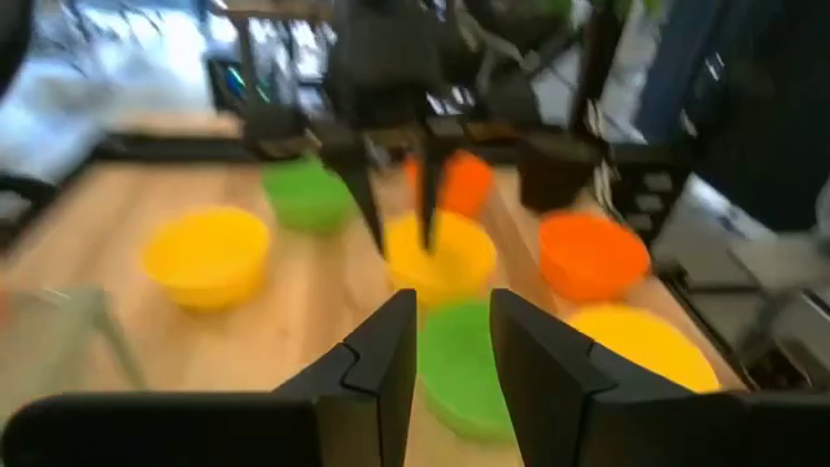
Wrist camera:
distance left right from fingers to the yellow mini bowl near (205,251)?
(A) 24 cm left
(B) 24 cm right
A
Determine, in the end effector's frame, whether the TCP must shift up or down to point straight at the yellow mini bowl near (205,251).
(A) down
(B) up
A
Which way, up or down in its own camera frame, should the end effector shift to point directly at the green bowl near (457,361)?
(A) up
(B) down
B
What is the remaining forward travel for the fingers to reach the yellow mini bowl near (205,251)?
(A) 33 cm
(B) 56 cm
A
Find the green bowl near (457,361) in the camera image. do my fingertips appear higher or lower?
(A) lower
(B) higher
B
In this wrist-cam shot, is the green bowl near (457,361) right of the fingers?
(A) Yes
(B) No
A
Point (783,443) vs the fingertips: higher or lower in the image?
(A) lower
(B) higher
A
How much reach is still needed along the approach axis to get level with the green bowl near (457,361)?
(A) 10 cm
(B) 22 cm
B
